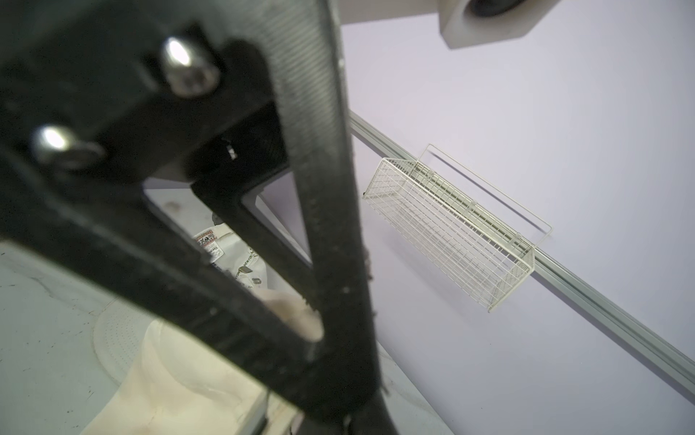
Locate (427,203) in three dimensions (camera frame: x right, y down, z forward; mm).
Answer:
(187, -18, 539)

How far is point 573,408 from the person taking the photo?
42.4 cm

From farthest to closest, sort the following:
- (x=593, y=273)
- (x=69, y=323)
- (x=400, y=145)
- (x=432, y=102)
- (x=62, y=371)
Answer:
(x=400, y=145)
(x=432, y=102)
(x=593, y=273)
(x=69, y=323)
(x=62, y=371)

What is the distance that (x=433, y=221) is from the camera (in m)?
0.535

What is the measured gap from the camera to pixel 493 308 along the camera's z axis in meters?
0.334

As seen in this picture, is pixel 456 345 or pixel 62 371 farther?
pixel 456 345

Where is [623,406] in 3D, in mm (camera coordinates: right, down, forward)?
(446, 288, 387)

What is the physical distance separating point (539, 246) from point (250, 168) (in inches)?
20.34

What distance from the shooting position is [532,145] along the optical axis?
427 mm

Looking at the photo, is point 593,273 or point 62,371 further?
point 593,273

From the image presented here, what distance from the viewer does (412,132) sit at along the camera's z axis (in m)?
0.554

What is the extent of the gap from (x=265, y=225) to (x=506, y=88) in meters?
0.526

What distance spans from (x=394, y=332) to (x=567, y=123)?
0.534m

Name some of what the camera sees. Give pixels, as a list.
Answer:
- wire basket [451, 233]

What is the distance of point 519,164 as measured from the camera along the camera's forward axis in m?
0.439

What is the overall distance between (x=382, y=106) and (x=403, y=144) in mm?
108

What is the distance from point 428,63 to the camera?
1.722ft

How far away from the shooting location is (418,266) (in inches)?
22.64
